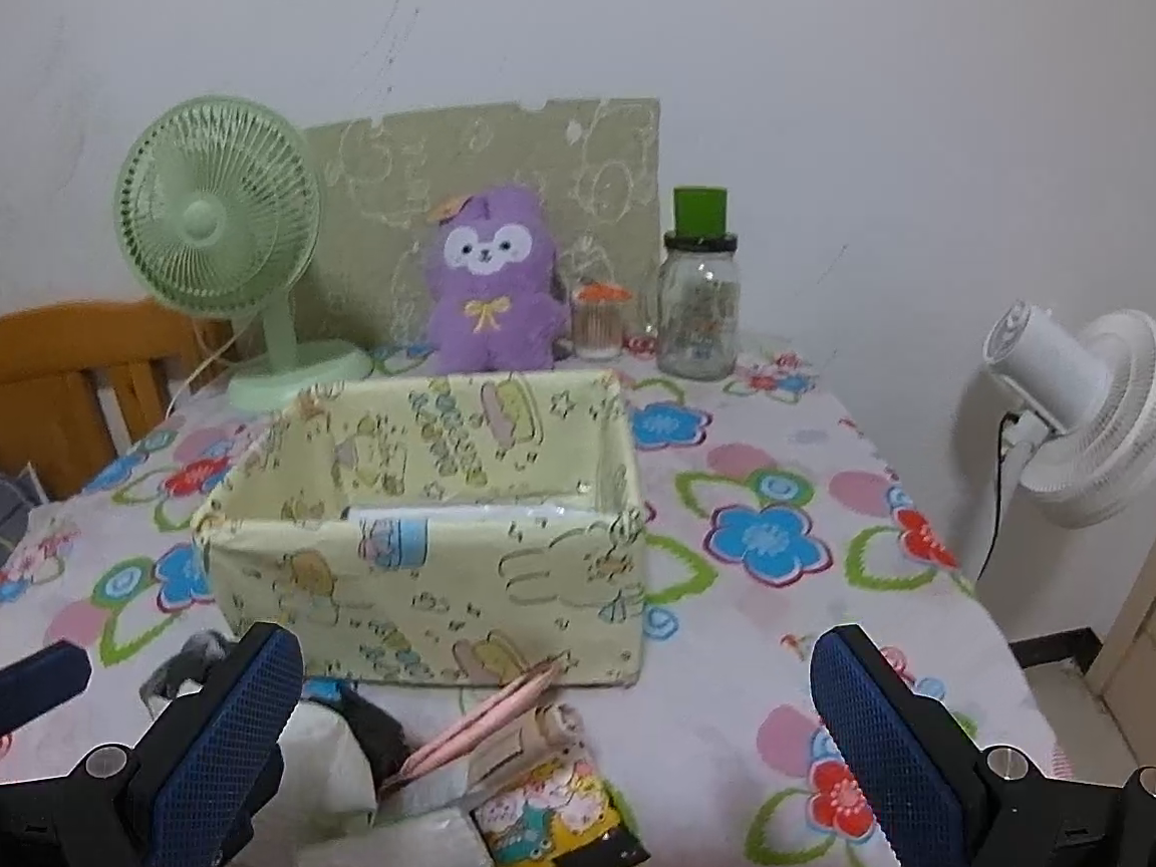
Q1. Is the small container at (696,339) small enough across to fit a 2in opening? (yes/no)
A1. no

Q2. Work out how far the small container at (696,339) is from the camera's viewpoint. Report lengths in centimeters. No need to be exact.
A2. 57

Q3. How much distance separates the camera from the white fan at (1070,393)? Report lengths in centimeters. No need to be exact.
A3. 52

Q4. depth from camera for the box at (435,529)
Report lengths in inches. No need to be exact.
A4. 9

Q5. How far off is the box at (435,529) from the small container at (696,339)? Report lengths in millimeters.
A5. 413

